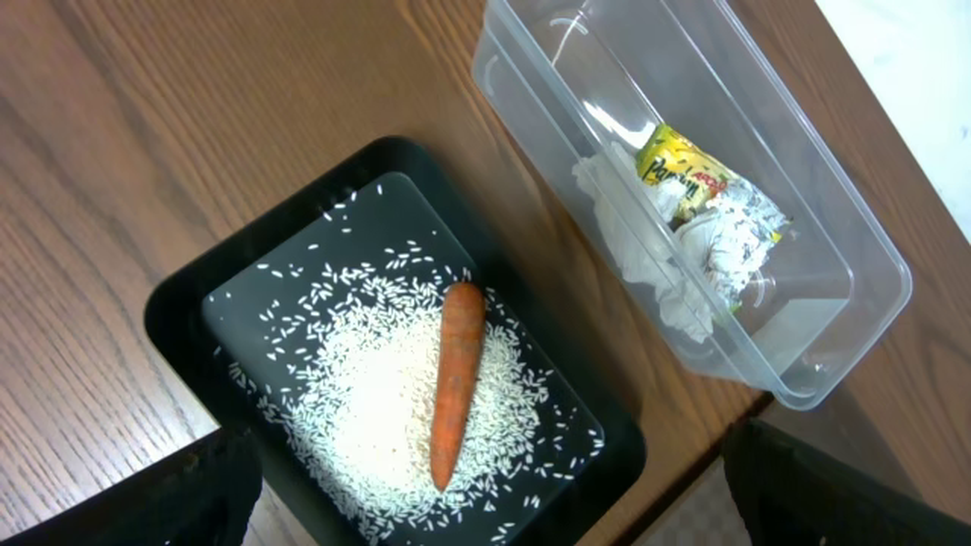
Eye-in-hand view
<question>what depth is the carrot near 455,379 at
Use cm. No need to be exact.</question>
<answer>31 centimeters from the camera.</answer>
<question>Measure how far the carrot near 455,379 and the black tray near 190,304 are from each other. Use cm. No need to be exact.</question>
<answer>Just about 17 centimeters.</answer>
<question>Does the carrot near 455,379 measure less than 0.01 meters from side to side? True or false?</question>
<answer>False.</answer>
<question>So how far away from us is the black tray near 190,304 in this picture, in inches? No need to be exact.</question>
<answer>About 12 inches.</answer>
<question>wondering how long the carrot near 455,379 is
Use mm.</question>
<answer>132 millimeters.</answer>
